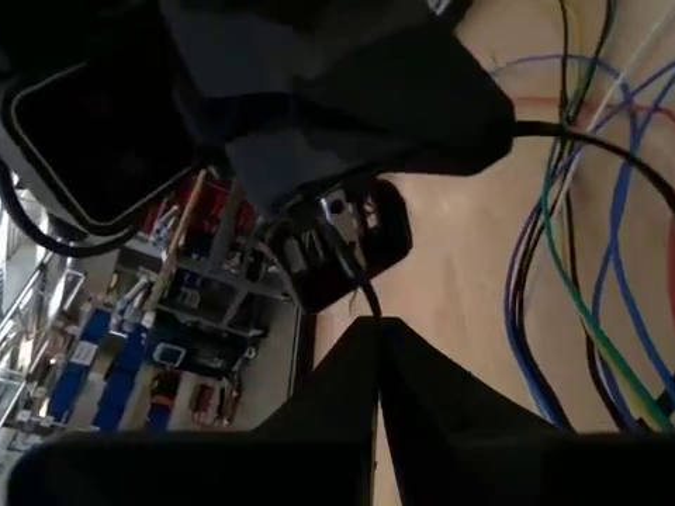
**Question:** Please report the distance between the lens and point (474, 248).
**Answer:** around 29.0cm

**Question:** Please report the distance between the lens and point (643, 44).
**Answer:** around 22.4cm

**Question:** Please report the distance between the lens and point (571, 111).
**Answer:** around 25.4cm

**Question:** Please report the distance between the lens and point (566, 405).
**Answer:** around 19.0cm

**Question:** Please report the distance between the lens and point (61, 72).
**Answer:** around 12.6cm

**Question:** Please report the distance between the lens and point (611, 388).
**Answer:** around 17.4cm

**Question:** camera to point (274, 384) distance pls
**Answer:** around 311.7cm

